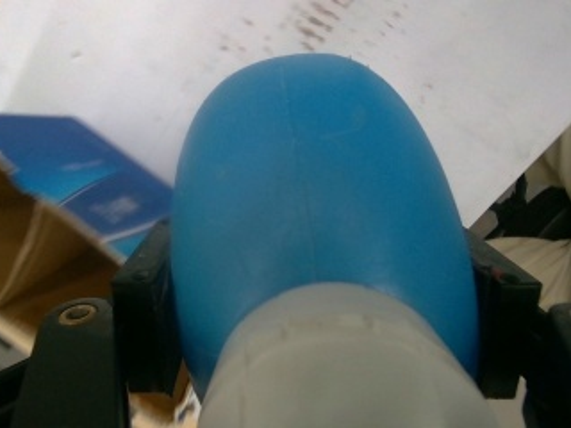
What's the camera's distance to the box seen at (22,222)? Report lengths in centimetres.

About 33.9 centimetres

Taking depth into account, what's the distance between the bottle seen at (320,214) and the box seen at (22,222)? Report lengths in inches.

About 14.4 inches

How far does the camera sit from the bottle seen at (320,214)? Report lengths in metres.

About 0.069 metres

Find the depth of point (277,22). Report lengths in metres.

About 0.370 metres

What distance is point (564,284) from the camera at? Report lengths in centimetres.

About 53.6 centimetres

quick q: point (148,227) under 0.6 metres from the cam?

Yes

